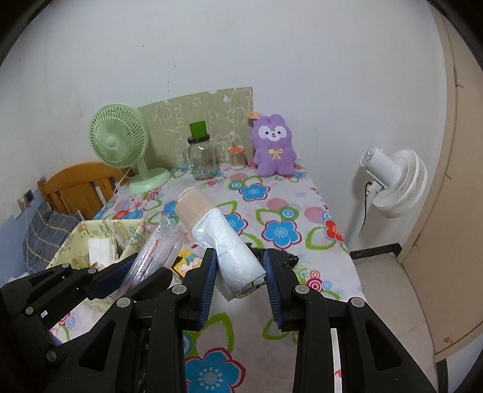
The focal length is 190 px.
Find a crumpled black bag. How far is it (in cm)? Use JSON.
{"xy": [285, 257], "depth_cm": 27.4}
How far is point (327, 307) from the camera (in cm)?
6.3
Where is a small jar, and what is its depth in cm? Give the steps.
Position in the image: (236, 157)
Edge pixels: (234, 144), (239, 168)
Apparent size = √((239 − 234)² + (168 − 144)²) = 25 px
Physical size ≈ 8.4 cm
Depth = focal length × physical size ÷ apparent size = 190 × 8.4 ÷ 25 = 63.8 cm
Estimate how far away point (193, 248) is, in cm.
35.6
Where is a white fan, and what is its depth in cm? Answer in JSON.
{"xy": [392, 184], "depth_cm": 50.4}
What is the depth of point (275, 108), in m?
0.585
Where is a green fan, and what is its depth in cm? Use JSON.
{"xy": [120, 145], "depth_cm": 44.2}
